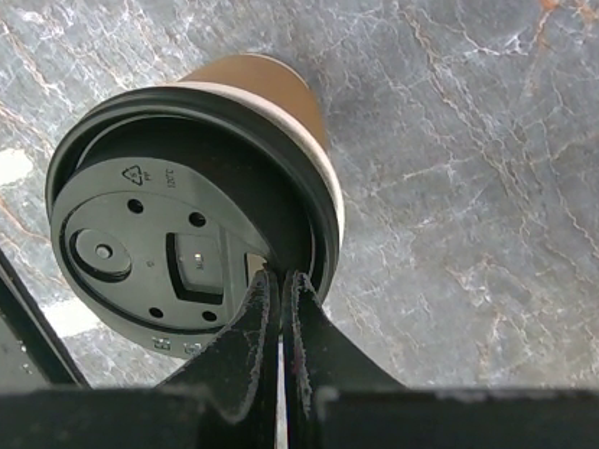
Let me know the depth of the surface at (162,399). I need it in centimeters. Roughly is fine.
3
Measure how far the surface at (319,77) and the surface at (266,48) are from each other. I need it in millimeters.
26
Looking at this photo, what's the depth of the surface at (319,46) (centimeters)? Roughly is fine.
24
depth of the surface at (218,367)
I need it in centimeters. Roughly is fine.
9
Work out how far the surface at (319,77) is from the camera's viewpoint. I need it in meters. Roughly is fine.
0.25
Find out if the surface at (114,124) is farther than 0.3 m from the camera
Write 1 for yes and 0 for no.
0
